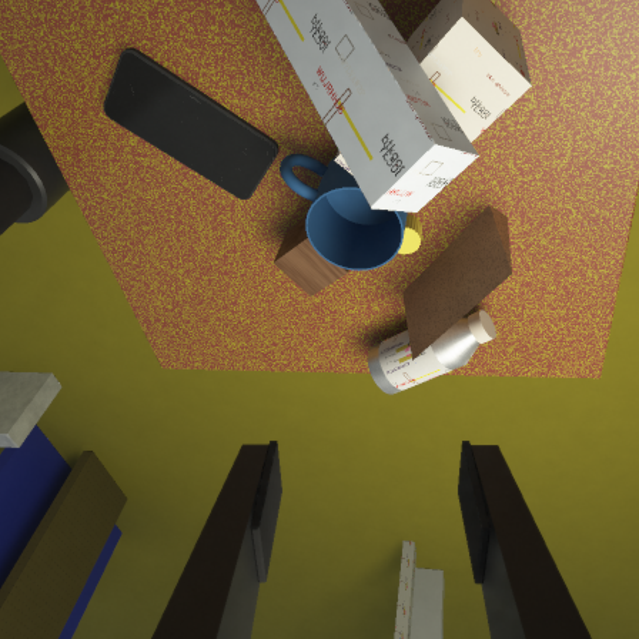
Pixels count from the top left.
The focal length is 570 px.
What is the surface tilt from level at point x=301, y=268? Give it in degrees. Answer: 0
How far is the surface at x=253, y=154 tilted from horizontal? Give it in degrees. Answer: 0
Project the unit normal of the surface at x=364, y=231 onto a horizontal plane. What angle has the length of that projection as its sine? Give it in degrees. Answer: 88
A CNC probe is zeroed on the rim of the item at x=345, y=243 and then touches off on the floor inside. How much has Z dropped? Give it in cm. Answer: 7
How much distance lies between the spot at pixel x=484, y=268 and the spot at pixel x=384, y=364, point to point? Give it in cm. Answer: 16
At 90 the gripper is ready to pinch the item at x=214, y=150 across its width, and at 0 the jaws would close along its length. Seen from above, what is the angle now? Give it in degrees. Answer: 34
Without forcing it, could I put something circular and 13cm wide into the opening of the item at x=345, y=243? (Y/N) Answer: N
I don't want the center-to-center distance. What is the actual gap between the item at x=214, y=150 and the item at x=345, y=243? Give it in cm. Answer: 2
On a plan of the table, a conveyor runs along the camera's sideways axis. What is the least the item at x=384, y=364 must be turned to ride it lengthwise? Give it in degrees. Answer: 42
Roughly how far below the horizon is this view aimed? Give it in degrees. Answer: 45
